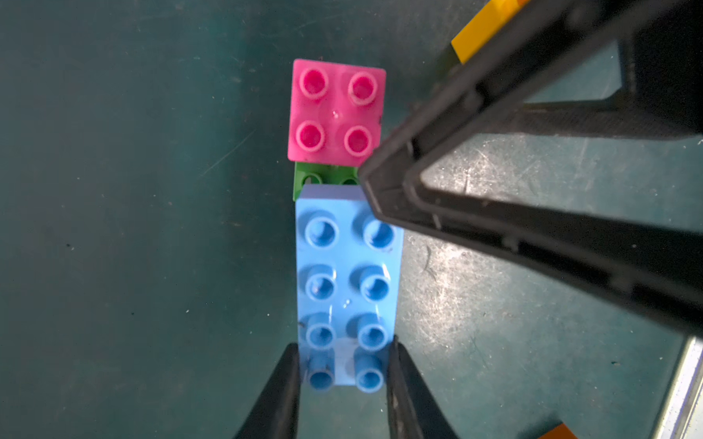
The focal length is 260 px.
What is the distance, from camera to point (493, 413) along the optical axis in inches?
7.07

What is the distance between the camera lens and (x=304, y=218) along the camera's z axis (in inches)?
3.05

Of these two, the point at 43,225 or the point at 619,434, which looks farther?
the point at 619,434

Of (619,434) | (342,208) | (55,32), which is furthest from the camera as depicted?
(619,434)

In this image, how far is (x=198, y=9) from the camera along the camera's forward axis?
4.97 inches

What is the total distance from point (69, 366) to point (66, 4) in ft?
0.601

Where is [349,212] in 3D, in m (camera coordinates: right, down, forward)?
(-0.001, -0.002, 0.077)

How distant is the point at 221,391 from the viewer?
0.528ft

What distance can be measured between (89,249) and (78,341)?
0.174 ft

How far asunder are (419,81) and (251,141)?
9.5 centimetres

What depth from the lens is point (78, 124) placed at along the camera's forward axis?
130 millimetres

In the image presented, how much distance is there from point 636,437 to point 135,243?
34.7cm

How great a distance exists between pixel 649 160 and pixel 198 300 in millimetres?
276

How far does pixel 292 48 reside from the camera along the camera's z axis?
0.434 feet

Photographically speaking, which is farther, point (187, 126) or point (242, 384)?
point (242, 384)

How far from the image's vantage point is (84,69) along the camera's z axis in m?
0.127

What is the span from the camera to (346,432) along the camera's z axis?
173mm

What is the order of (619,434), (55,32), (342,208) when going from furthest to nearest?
(619,434) > (55,32) > (342,208)

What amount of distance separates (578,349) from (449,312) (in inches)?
3.59

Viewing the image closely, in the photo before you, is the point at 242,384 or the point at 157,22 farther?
the point at 242,384

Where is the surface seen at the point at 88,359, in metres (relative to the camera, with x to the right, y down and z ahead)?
(-0.154, 0.076, 0.151)

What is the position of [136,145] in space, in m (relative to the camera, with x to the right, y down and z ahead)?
(-0.113, -0.037, 0.134)

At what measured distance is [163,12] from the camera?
125mm
